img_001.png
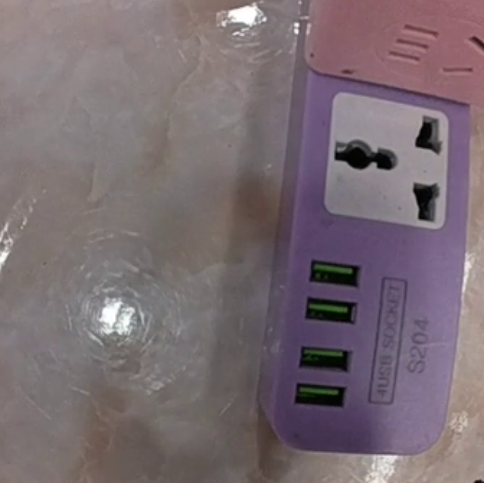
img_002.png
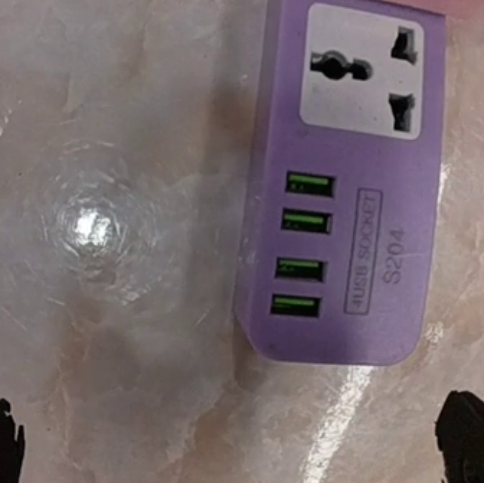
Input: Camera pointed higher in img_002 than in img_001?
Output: No.
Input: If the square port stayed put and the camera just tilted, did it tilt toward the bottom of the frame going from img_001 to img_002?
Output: Yes.
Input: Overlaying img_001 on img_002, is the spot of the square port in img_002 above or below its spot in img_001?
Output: Above.
